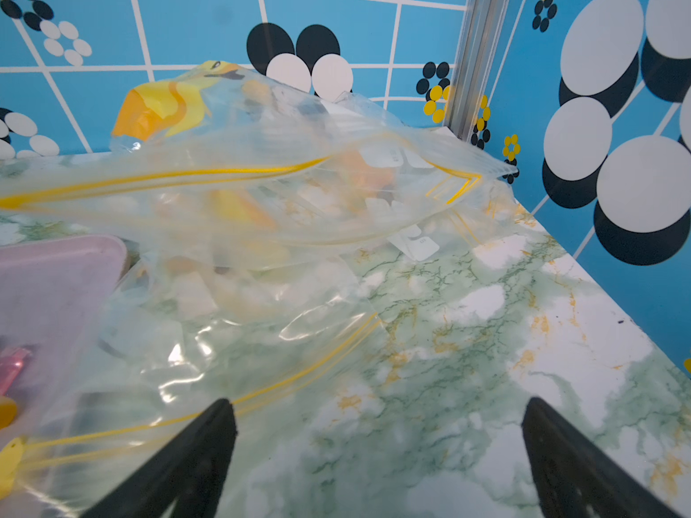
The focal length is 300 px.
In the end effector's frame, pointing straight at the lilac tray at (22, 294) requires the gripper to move down.
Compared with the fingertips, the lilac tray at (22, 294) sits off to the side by 237 millimeters left.
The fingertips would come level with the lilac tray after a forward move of 102 millimeters.
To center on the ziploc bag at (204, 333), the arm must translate left.
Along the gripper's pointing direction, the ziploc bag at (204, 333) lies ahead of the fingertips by 87 millimeters.
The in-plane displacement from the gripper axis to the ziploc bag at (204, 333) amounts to 110 millimeters left and 47 millimeters down.
